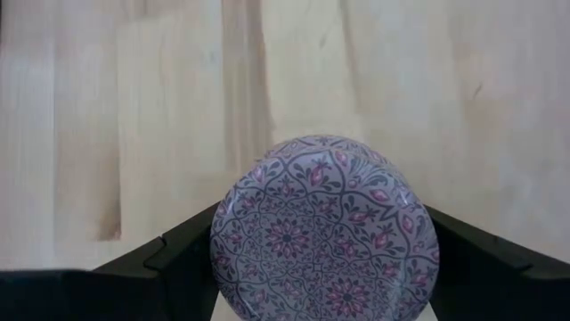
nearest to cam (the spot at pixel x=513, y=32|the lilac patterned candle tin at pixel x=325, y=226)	the lilac patterned candle tin at pixel x=325, y=226
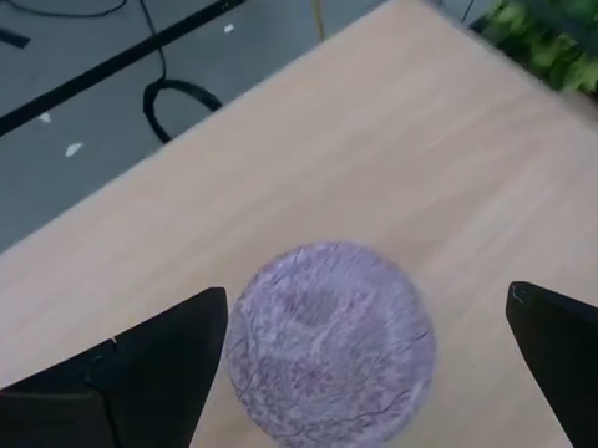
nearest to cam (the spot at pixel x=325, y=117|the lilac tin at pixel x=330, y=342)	the lilac tin at pixel x=330, y=342
